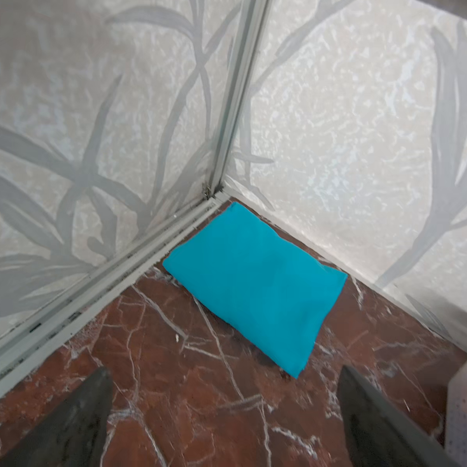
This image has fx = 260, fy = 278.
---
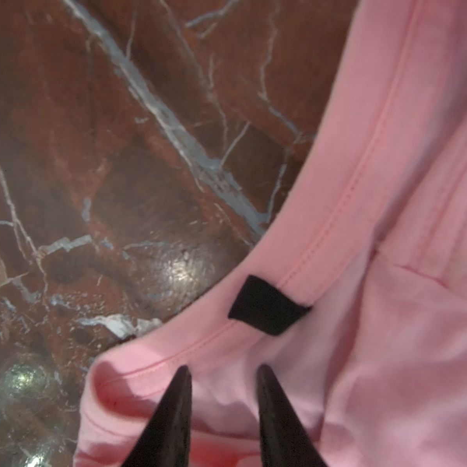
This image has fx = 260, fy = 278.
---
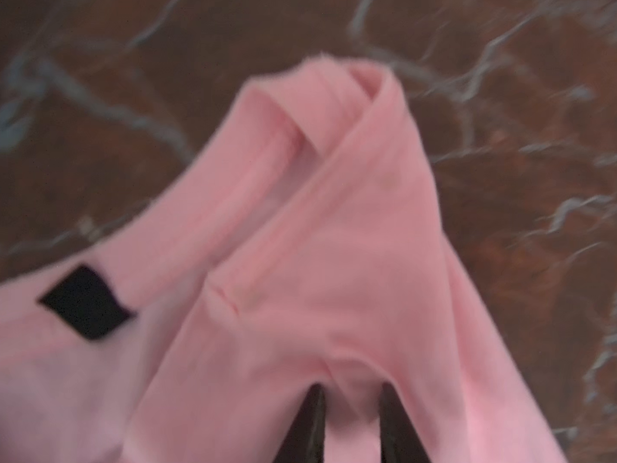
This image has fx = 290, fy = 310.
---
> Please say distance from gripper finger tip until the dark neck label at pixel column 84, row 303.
3.5 inches.
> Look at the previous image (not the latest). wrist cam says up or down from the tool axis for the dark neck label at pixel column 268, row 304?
Up.
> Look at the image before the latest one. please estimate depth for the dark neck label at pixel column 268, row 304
3.4 inches.
